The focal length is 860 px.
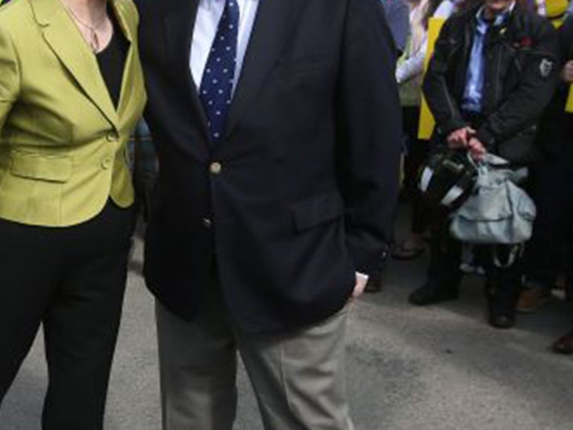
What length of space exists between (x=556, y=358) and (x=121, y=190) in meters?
3.09

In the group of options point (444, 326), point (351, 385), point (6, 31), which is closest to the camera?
point (6, 31)

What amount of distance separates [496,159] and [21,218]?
341 centimetres

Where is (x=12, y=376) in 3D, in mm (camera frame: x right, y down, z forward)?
(-781, 464, 2374)

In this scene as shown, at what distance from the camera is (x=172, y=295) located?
2.44 m

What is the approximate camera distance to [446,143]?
205 inches

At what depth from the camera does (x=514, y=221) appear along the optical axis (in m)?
4.92

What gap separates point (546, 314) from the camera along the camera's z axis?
535 cm

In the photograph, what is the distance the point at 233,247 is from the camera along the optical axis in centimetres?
229

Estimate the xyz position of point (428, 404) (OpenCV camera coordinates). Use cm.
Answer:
(63, 86, 407)

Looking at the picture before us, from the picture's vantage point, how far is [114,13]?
2.30 meters

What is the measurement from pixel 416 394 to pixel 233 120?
2.37 metres

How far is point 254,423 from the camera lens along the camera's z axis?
372cm

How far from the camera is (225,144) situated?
7.28 ft

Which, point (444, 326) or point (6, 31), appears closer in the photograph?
point (6, 31)

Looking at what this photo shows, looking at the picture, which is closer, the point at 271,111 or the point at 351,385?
the point at 271,111

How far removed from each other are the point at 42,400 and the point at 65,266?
1823 mm

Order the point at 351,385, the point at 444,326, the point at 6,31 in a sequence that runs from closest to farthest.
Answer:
the point at 6,31 < the point at 351,385 < the point at 444,326

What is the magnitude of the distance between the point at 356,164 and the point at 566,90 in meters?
3.16

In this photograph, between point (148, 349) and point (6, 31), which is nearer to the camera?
point (6, 31)

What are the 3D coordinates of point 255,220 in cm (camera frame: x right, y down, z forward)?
(-8, 1, 225)

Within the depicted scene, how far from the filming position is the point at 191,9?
2.30 meters

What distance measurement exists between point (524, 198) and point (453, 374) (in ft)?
3.74
